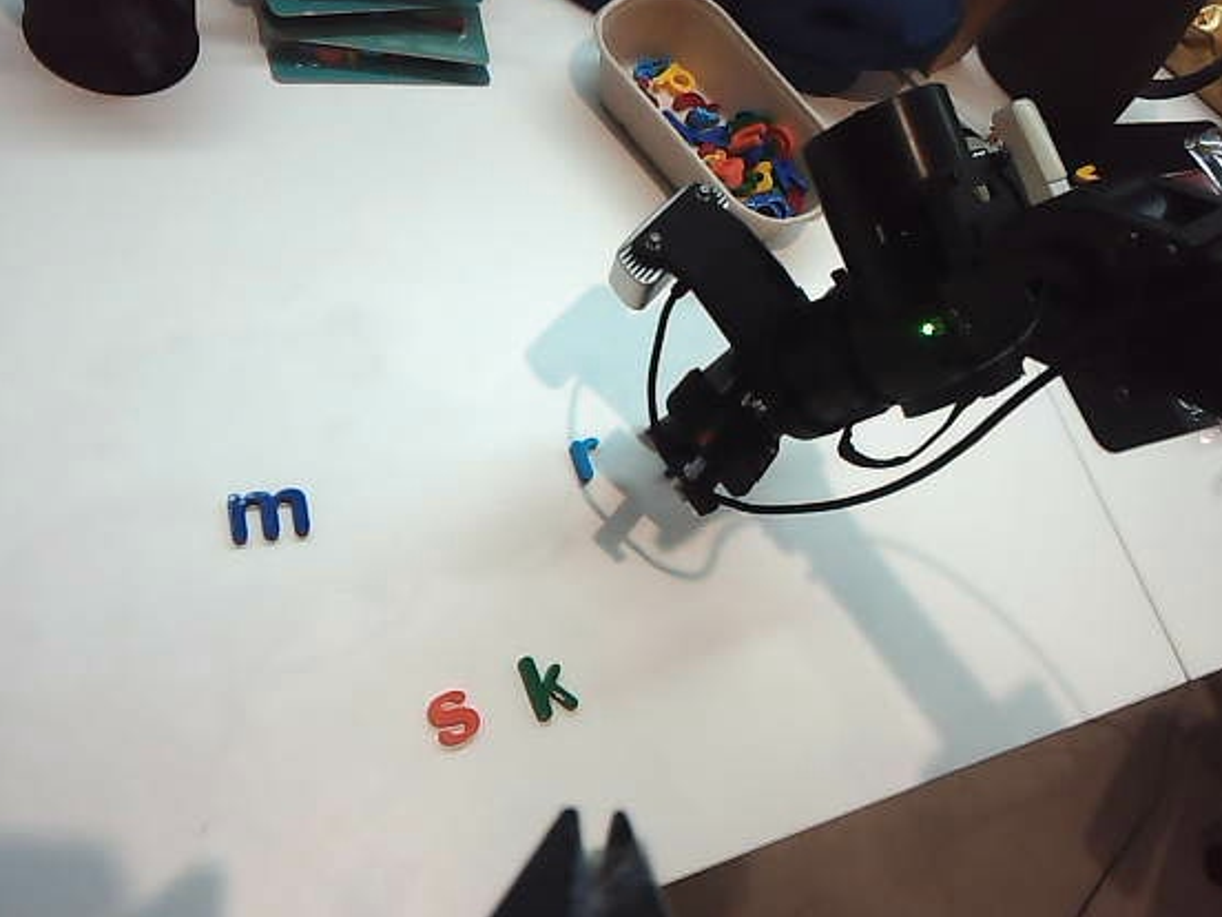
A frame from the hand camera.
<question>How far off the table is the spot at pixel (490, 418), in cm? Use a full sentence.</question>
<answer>The spot at pixel (490, 418) is 0.0 cm above the table.</answer>
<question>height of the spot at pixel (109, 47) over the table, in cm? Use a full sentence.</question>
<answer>The spot at pixel (109, 47) is 2.0 cm above the table.</answer>
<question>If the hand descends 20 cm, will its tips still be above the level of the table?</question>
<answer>Yes</answer>
